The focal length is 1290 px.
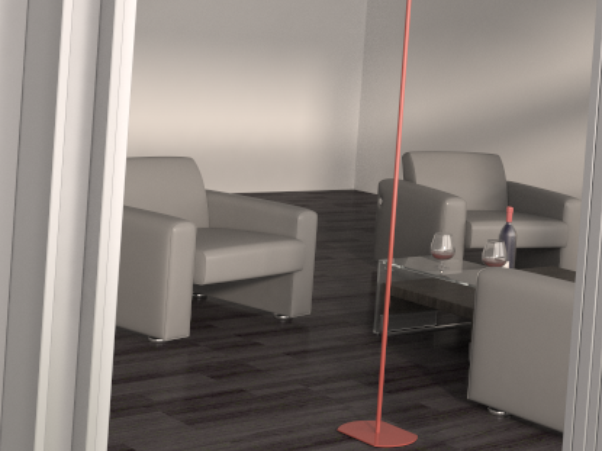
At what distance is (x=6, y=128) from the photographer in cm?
230

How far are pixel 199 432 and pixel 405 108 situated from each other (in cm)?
692

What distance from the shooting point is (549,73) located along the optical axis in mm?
9777

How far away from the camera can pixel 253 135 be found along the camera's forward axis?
10.9 meters

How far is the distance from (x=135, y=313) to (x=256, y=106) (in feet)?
17.6

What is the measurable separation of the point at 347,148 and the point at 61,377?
9279 millimetres

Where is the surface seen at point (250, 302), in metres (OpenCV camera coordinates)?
(-0.24, 0.37, 6.34)

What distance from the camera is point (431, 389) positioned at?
5.18 metres

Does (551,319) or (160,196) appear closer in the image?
(551,319)

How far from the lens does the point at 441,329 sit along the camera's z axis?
6240 millimetres

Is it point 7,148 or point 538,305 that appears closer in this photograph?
point 7,148

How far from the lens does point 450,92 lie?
10636 millimetres

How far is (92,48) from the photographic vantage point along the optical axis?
228 centimetres

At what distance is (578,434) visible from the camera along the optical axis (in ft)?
11.4

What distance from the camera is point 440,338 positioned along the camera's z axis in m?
6.06

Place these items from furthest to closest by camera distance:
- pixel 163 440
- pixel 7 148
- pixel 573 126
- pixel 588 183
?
pixel 573 126 → pixel 163 440 → pixel 588 183 → pixel 7 148

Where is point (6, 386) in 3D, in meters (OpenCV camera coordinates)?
(-0.52, 0.28, 2.37)

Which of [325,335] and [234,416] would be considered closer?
[234,416]

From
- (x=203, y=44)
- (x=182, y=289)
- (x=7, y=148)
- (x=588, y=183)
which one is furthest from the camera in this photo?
(x=203, y=44)

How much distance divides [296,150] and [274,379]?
612 centimetres

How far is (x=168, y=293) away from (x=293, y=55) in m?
5.73

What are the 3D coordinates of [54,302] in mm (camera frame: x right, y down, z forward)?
(-431, 131, 2324)

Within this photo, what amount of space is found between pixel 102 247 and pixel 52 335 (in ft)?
0.59
